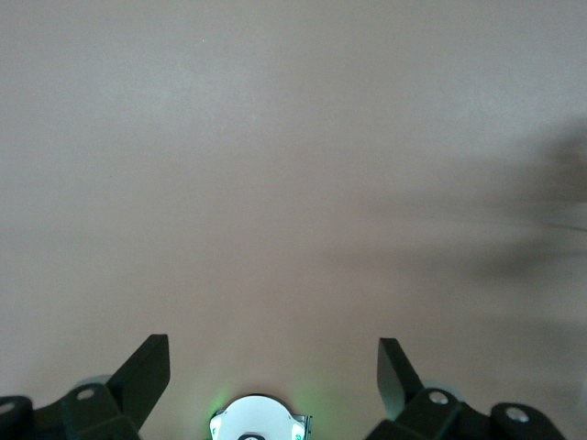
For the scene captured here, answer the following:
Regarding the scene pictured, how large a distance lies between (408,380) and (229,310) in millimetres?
571

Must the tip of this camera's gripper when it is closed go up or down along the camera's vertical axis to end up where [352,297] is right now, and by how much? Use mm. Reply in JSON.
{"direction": "down", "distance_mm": 71}

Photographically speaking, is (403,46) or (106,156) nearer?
(403,46)

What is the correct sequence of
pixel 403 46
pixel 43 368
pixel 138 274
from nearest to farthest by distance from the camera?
pixel 403 46
pixel 138 274
pixel 43 368

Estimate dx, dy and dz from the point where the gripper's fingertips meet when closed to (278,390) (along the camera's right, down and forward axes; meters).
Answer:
(-0.025, 0.263, 0.529)

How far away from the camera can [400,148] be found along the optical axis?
580mm

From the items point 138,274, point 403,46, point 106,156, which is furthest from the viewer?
point 138,274

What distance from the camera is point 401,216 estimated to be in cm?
60.7

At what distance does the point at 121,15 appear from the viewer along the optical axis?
0.541 m

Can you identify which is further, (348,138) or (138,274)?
(138,274)

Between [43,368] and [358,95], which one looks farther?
[43,368]

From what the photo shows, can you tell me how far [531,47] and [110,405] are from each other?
2.252 ft

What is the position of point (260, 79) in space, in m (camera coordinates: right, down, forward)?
(-0.056, -0.228, 0.559)

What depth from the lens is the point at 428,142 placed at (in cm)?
57.8

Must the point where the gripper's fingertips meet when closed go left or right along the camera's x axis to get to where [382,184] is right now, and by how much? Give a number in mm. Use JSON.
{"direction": "right", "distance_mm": 155}

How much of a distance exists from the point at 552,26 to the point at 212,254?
2.129ft

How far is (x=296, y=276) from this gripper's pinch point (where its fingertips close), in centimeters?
47.3

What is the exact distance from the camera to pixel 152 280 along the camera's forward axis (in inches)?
25.29

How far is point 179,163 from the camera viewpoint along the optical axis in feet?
1.945

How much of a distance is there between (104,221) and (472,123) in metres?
0.642

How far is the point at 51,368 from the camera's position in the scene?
0.691 m

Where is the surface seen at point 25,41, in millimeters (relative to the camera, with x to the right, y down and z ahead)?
(-423, -285, 552)

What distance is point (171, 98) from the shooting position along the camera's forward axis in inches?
22.38

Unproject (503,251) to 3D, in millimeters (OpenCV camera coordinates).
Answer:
(362, 48, 618)

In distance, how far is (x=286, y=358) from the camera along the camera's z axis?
0.676 meters

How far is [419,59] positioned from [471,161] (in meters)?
0.186

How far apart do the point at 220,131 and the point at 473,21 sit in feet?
1.395
